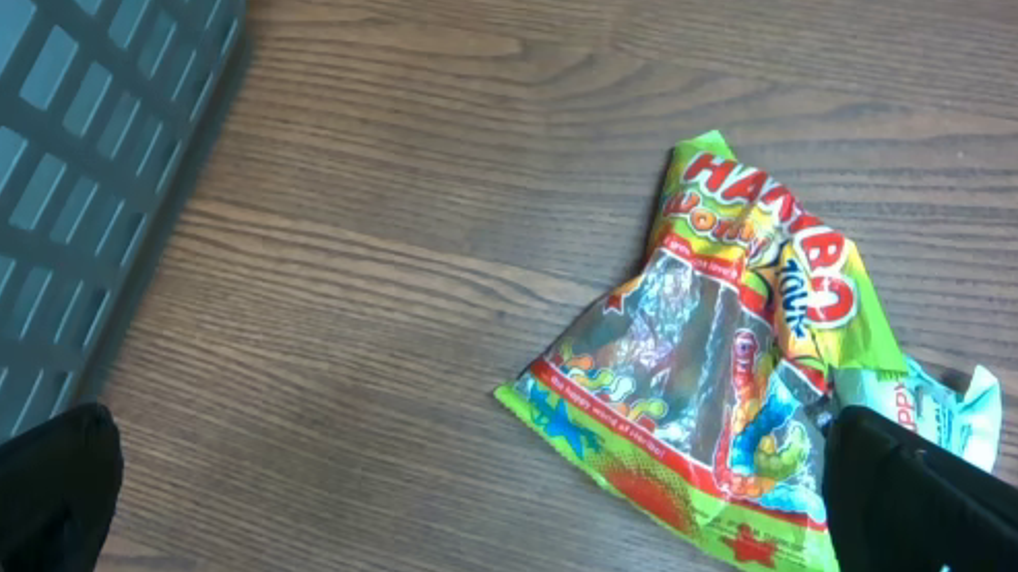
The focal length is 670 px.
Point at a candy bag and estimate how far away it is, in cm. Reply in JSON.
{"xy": [674, 393], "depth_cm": 26.7}
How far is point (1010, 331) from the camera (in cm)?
29.4
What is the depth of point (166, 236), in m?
0.346
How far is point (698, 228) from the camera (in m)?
0.287
